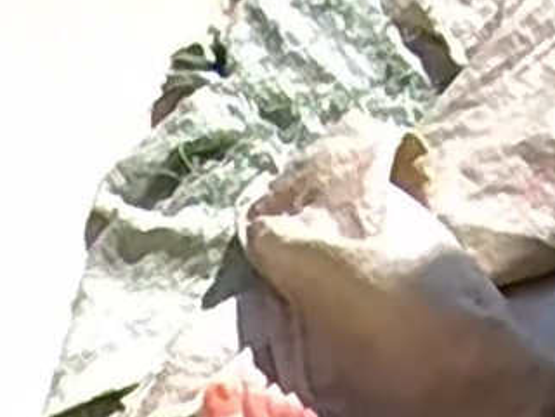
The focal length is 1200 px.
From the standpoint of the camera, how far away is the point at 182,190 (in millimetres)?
1115

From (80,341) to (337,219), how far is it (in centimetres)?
24.8

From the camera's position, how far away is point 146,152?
1.133m

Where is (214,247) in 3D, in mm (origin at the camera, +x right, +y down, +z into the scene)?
(-52, 34, 1059)

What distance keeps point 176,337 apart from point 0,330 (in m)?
0.172

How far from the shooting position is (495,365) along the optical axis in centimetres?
84.1

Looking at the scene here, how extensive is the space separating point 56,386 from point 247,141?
10.74 inches

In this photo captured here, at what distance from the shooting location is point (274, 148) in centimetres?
111.1

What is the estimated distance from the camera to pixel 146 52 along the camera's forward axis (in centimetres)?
127.0

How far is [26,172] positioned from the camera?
1.209 m

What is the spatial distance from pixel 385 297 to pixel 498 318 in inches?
3.43

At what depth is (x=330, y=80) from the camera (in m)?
1.172

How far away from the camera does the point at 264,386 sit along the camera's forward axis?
2.811 feet

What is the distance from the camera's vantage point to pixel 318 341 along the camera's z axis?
0.937m

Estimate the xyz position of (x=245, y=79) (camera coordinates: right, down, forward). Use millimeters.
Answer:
(-28, -120, 1174)

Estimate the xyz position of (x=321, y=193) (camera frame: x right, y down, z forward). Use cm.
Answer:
(3.6, -1.2, 97.6)
